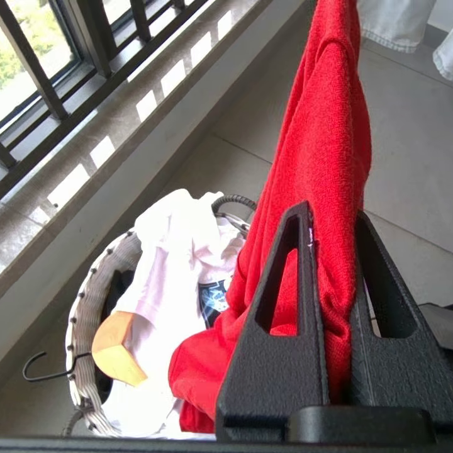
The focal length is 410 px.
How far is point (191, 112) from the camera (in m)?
1.018
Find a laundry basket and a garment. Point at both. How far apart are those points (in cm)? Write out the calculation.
Laundry basket: at (120, 255), depth ≈ 68.3 cm
Garment: at (190, 240), depth ≈ 66.8 cm
Offset across the image ≈ 12.4 cm
Depth offset = 68.3 − 66.8 = 1.5 cm
Total distance = √(offset across the image² + depth offset²) = √(12.4² + 1.5²) = 12.5 cm
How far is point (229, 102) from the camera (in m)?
1.172
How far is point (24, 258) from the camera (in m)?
0.714
